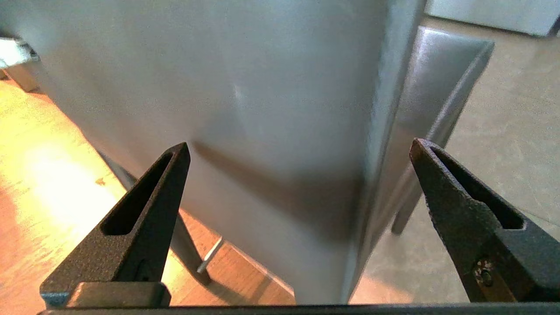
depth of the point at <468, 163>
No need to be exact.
37 inches.
